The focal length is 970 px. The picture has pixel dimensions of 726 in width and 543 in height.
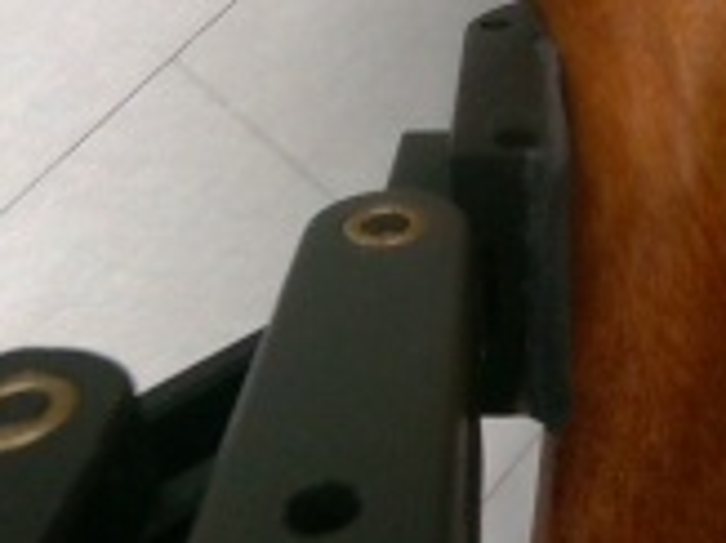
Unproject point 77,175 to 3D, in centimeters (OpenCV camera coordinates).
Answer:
(-4.8, -1.7, 18.1)

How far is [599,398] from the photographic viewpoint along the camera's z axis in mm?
87

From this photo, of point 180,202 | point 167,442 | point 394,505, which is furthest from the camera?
point 180,202

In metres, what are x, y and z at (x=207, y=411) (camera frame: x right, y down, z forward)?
(-0.011, 0.010, 0.078)

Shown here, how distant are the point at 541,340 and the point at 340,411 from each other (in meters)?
0.027

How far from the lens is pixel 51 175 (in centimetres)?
18.2

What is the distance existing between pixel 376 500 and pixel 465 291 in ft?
0.069

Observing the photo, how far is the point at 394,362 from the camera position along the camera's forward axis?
0.065m

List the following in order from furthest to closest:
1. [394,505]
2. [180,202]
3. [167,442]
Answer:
[180,202] > [167,442] > [394,505]

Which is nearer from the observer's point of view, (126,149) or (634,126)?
(634,126)

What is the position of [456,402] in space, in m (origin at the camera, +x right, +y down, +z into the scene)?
(0.006, 0.008, 0.063)

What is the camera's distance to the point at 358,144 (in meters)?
0.176

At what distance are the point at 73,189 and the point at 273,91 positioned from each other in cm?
3.7

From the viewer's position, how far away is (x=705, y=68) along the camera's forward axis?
0.082 m

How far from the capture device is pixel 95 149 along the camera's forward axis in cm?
18.2

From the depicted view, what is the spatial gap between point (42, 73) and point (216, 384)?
12.5 centimetres

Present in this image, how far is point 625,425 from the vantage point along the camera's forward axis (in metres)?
0.085

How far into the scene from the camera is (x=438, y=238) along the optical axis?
7.7 cm

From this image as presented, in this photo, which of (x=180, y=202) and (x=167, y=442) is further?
(x=180, y=202)

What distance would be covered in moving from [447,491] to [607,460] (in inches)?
1.33

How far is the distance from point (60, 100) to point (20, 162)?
0.013m

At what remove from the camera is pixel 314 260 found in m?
0.076

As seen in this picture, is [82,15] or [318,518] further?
[82,15]
